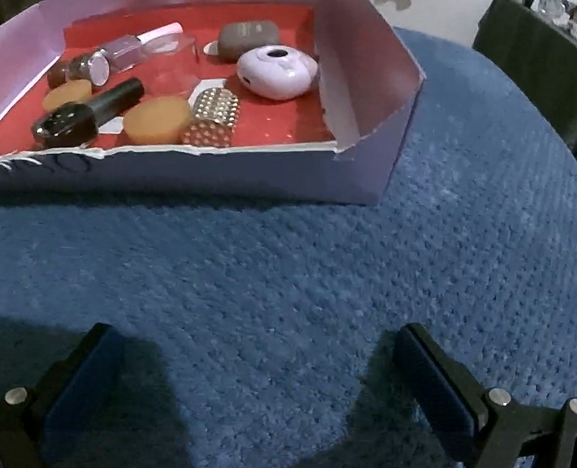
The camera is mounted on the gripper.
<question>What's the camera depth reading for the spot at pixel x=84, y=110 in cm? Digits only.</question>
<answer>15.0</answer>
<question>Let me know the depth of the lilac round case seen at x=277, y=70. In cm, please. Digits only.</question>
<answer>17.4</answer>
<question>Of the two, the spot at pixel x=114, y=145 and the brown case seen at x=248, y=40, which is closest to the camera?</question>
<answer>spot at pixel x=114, y=145</answer>
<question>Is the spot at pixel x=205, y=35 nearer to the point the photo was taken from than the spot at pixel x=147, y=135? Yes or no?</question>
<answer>no</answer>
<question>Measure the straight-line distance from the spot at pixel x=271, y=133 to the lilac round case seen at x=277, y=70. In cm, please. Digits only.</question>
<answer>4.1</answer>
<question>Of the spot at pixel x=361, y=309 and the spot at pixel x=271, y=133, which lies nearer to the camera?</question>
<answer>spot at pixel x=361, y=309</answer>
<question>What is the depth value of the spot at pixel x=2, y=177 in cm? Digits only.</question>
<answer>11.7</answer>
